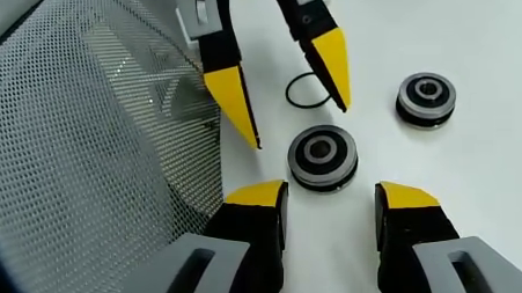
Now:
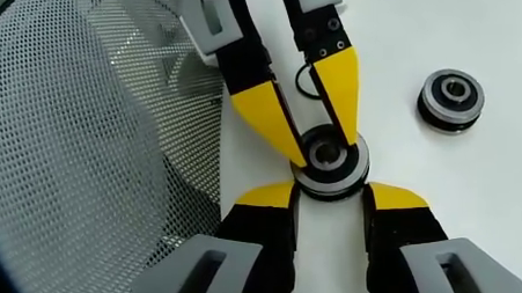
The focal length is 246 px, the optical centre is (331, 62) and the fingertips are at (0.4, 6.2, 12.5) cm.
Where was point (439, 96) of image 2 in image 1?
[413, 96]
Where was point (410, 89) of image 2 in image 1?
[388, 91]
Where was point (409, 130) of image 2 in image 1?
[388, 127]
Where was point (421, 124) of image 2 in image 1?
[399, 122]
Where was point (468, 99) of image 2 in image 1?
[440, 96]
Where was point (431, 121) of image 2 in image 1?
[407, 118]
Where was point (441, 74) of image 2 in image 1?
[415, 77]
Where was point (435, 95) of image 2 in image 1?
[410, 96]
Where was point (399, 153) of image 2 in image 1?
[382, 148]
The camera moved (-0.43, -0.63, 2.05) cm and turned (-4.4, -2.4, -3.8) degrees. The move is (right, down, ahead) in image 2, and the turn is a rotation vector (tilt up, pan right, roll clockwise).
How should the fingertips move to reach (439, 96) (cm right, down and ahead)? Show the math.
Match in image 1: (413, 96)
Lens distortion: too large to triangulate
Depth by eye ~ 13.9 cm
Right of the camera ~ 6.6 cm
Down from the camera ~ 2.1 cm
Offset = (right, down, depth) - fingertips = (6.6, 2.1, 13.9) - (0.4, 6.2, 12.5) = (6.2, -4.1, 1.4) cm
Between the fingers? no
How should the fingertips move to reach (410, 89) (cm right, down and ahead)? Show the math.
Match in image 1: (388, 91)
Lens distortion: too large to triangulate
Depth by eye ~ 16.9 cm
Right of the camera ~ 5.6 cm
Down from the camera ~ 2.0 cm
Offset = (right, down, depth) - fingertips = (5.6, 2.0, 16.9) - (0.4, 6.2, 12.5) = (5.2, -4.2, 4.4) cm
Between the fingers? no
